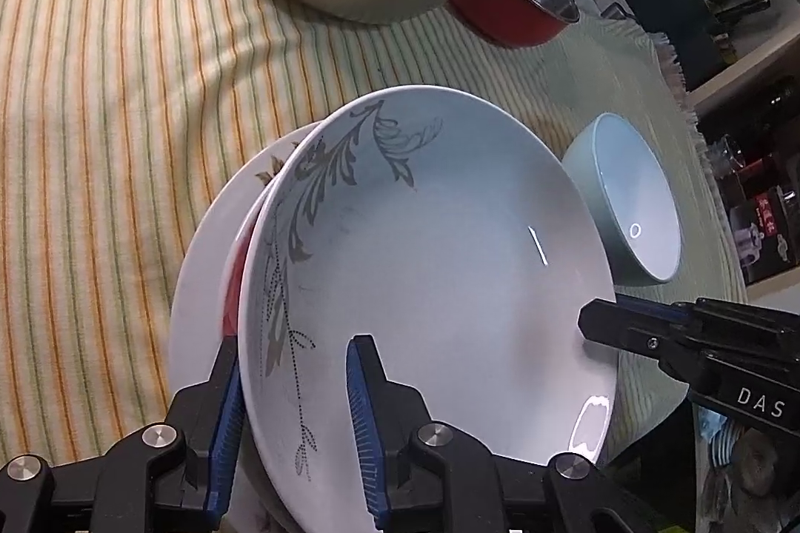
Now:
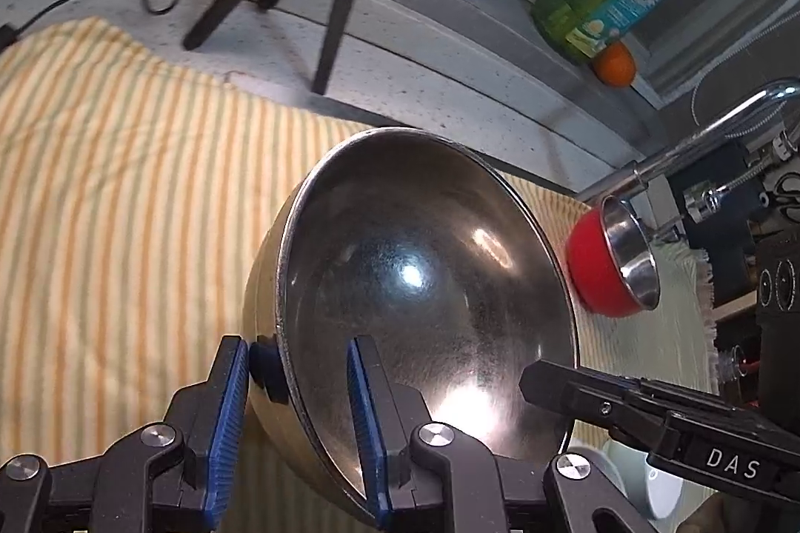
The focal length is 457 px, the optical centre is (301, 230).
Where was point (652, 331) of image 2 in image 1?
[603, 92]
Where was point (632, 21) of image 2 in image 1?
out of view
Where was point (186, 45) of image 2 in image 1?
out of view
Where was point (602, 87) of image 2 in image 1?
out of view
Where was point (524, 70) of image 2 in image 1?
out of view
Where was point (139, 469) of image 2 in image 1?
on the gripper
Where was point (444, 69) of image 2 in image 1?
out of view
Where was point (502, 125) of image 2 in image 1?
out of view
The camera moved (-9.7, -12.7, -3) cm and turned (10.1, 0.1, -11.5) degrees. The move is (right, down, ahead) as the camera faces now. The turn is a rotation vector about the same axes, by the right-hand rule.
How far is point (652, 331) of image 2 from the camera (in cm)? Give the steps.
Match in image 1: (603, 92)
Lens distortion: too large to triangulate
Depth by eye ≈ 40.4 cm
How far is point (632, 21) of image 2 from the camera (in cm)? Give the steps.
Match in image 1: out of view, so can't triangulate
Depth by eye ≈ 37.6 cm
